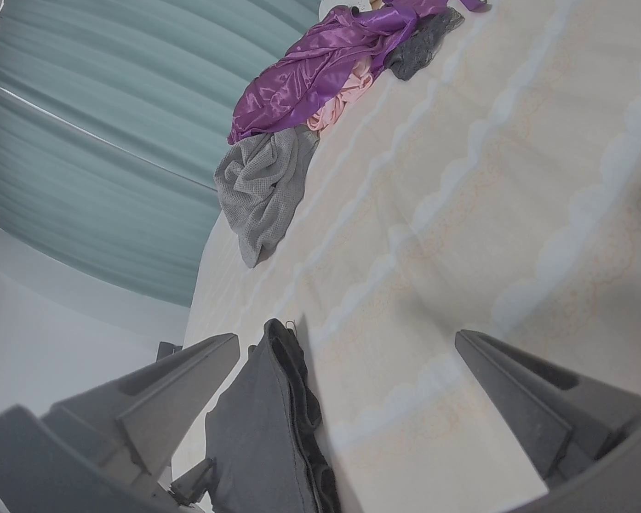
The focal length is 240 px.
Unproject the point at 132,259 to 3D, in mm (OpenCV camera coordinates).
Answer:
(-1804, 80, 1975)

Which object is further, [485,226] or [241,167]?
[241,167]

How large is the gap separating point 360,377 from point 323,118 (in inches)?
13.11

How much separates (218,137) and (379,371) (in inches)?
64.61

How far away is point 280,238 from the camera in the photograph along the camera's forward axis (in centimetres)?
33.4

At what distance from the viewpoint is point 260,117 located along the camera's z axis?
324 millimetres

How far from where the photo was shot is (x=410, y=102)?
0.177 meters

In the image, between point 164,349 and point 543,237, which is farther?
point 164,349

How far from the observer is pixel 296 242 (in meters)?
0.289

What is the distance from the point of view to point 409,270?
0.463ft

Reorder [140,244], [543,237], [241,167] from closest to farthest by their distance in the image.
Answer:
[543,237] < [241,167] < [140,244]

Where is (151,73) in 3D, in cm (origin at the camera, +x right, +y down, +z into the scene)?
(-103.7, -101.9, 97.8)

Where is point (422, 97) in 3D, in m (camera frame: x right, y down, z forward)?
(0.087, -0.136, 0.165)

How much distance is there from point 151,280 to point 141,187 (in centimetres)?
112.2

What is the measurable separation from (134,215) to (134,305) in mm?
1138

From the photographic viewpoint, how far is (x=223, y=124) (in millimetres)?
1312

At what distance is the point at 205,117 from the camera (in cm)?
125.8

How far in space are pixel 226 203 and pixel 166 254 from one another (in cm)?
208.6

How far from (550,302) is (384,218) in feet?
0.393

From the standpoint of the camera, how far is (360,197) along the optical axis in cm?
20.4

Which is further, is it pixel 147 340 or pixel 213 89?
pixel 147 340

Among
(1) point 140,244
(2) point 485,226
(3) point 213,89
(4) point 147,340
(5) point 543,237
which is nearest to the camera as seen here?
(5) point 543,237

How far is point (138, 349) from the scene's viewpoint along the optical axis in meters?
2.107
